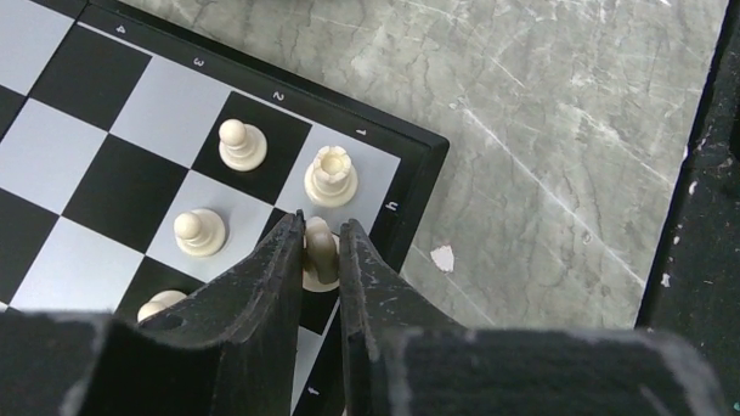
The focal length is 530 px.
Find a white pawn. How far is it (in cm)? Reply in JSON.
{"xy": [243, 139], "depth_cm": 17.1}
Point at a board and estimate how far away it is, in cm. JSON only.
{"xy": [32, 105], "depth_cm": 18.2}
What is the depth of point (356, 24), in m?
0.21
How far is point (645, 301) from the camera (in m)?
0.19
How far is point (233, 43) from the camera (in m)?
0.21
